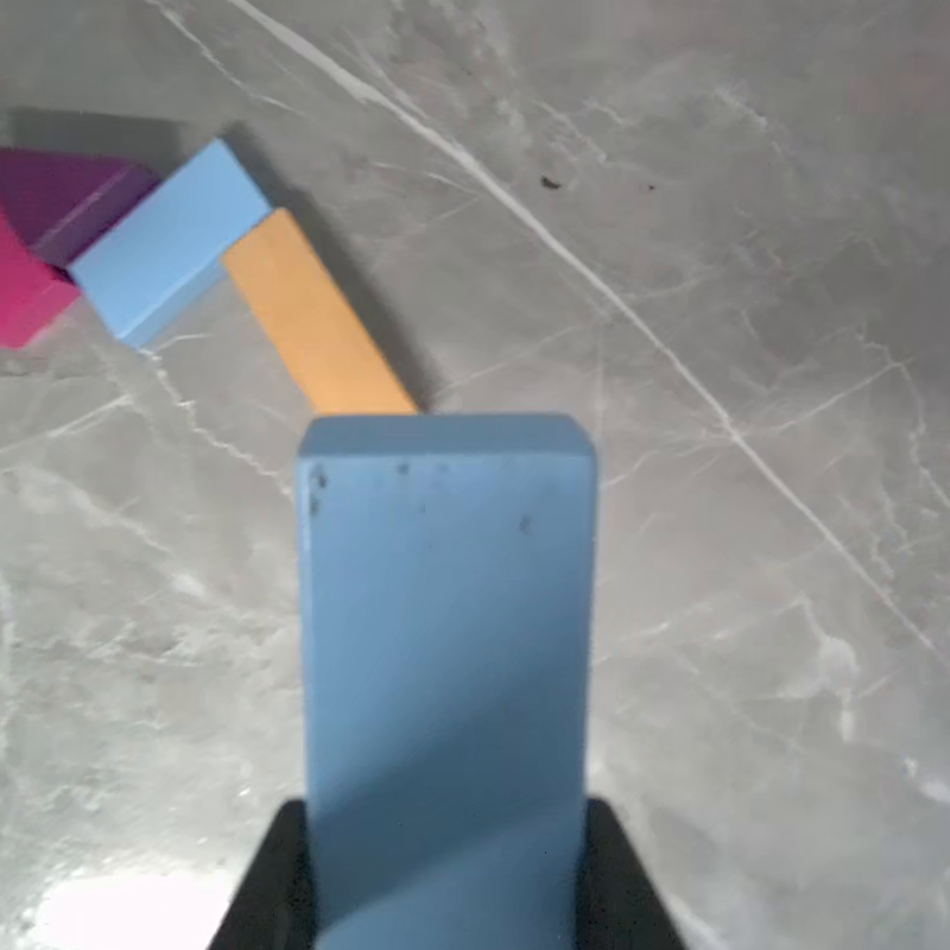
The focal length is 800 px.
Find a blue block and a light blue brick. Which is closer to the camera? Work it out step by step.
Blue block: pixel (445, 510), depth ≈ 7.4 cm
Light blue brick: pixel (145, 272), depth ≈ 24.6 cm
Compare the depths: 7.4 < 24.6
Closer to the camera: blue block
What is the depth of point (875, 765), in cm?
21.8
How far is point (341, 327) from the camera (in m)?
0.237
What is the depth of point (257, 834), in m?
0.239
